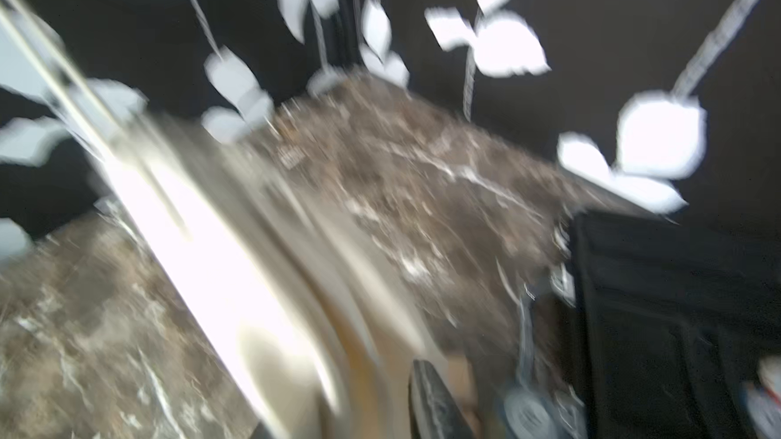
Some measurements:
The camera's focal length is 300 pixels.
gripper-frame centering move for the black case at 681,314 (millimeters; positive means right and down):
[286, 114]
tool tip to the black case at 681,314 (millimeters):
337
